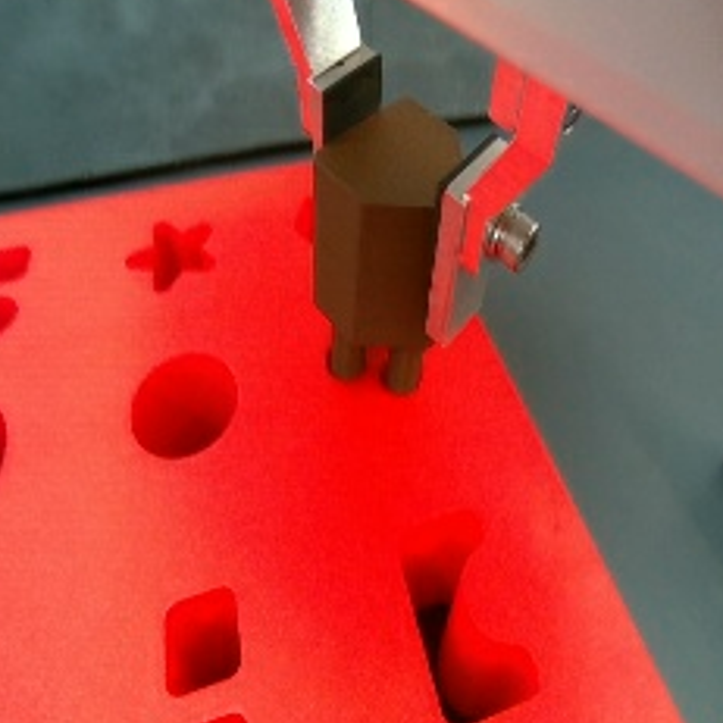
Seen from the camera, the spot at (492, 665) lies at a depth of 13.1 cm.
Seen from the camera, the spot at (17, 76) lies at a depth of 30.8 cm.
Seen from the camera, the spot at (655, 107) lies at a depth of 6.3 cm.
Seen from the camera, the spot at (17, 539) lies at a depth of 13.9 cm.
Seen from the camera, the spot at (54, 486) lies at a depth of 14.9 cm.
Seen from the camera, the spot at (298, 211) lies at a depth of 22.9 cm.
